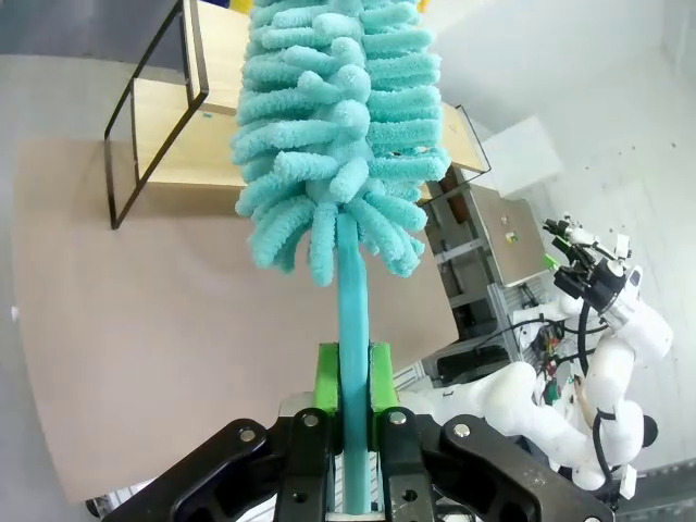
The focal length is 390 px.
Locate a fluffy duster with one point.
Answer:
(343,163)

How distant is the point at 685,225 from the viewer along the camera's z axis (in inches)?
95.23

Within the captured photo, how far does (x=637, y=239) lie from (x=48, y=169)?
3.703m

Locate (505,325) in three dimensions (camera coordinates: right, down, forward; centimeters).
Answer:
(84.6, 31.6, 201.9)

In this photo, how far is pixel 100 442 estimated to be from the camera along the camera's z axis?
46.8 centimetres

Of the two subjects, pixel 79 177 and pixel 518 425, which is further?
pixel 518 425

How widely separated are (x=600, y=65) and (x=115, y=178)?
138.45 inches

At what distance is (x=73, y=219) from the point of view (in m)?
0.540

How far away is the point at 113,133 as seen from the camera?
0.631 metres

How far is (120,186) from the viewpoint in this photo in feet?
2.039

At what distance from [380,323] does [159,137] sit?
0.696 metres

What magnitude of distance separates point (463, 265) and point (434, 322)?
2211 mm

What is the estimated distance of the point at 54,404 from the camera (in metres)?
0.437

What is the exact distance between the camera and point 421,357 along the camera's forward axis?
109.6 centimetres

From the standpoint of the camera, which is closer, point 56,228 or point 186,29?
point 186,29

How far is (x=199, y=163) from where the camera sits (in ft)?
1.895

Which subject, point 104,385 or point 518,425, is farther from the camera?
point 518,425

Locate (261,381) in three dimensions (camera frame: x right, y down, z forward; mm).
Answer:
(-167, 215, 715)
